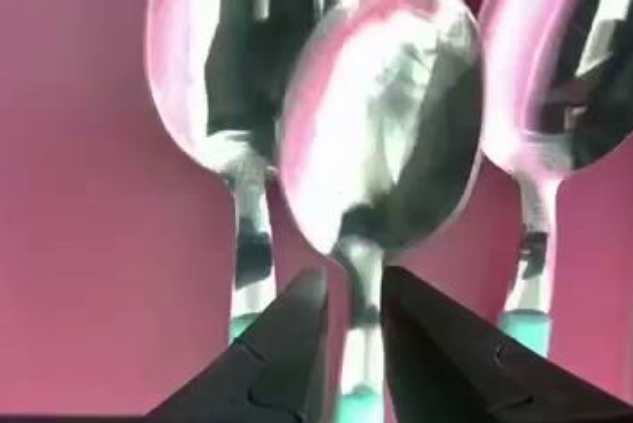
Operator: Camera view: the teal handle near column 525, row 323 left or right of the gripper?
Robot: right
